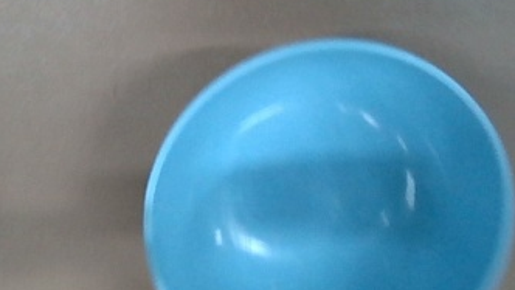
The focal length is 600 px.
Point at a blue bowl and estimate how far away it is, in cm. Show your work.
Pixel: (331, 186)
Edge pixels: (148, 247), (512, 181)
Size in the image = √((512 - 148)² + (247 - 181)²) = 370 px
True size ≈ 14.3 cm
Depth = focal length · true size / size in the image = 600 · 14.3 / 370 = 23.2 cm
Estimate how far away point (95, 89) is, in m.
0.25
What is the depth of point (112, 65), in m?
0.25
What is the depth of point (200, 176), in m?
0.24
